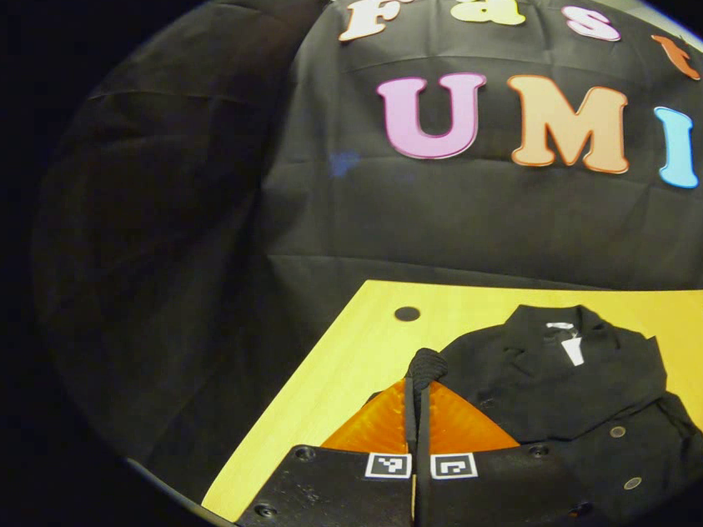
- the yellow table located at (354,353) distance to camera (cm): 41
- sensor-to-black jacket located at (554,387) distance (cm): 23
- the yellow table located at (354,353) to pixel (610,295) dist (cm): 61
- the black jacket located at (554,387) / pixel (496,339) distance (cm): 14
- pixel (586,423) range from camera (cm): 15
